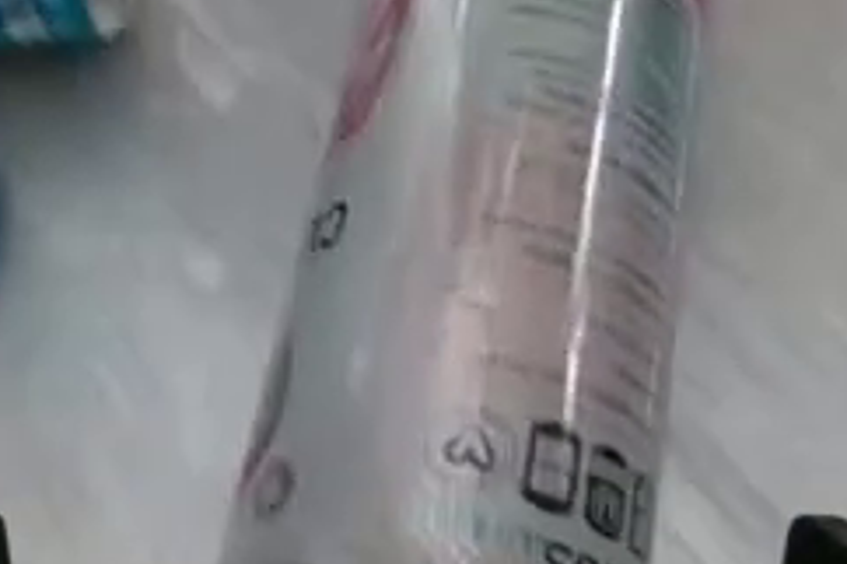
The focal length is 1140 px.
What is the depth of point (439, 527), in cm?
13.2
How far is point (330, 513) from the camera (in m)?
0.137
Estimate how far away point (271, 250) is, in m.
0.216
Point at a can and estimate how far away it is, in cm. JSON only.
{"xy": [439, 534], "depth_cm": 13.2}
